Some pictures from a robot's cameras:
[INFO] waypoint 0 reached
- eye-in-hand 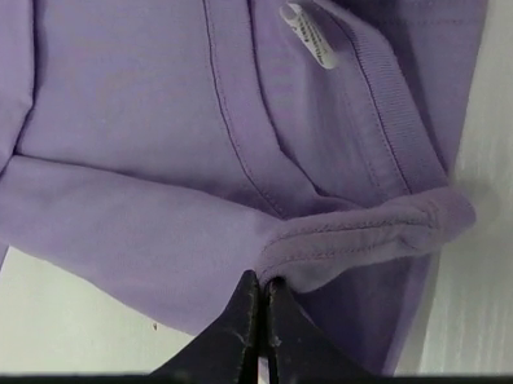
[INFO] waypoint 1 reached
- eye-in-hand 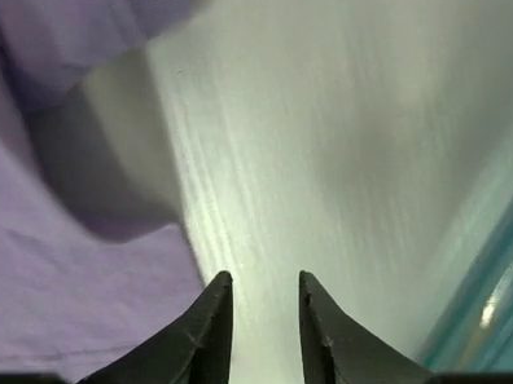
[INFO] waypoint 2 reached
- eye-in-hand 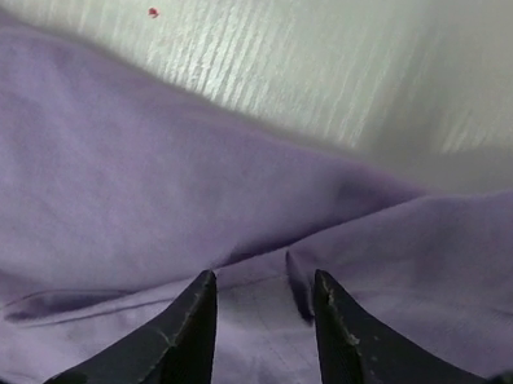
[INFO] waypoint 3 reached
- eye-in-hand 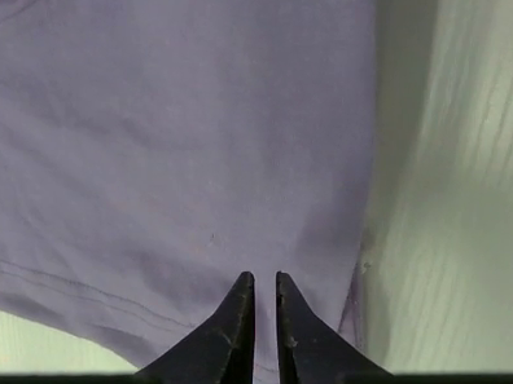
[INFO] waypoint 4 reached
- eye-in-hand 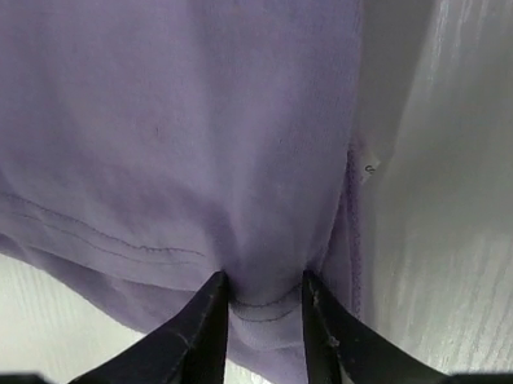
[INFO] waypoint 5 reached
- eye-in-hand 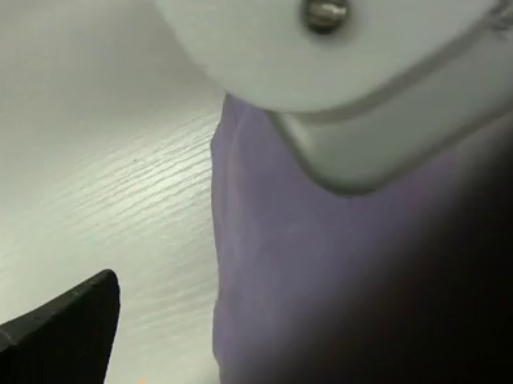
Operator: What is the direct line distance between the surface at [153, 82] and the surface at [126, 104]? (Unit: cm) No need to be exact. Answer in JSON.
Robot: {"value_cm": 2}
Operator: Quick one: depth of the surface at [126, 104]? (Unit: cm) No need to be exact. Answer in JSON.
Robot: {"value_cm": 26}
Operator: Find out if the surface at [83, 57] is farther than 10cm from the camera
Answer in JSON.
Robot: {"value": true}
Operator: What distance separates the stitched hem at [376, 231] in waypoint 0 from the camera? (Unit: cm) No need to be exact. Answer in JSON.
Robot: {"value_cm": 15}
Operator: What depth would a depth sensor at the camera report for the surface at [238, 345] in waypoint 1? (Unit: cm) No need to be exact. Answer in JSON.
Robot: {"value_cm": 23}
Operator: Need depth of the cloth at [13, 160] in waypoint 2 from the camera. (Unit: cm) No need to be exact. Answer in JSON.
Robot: {"value_cm": 17}
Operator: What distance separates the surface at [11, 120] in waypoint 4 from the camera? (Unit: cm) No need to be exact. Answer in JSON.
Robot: {"value_cm": 17}
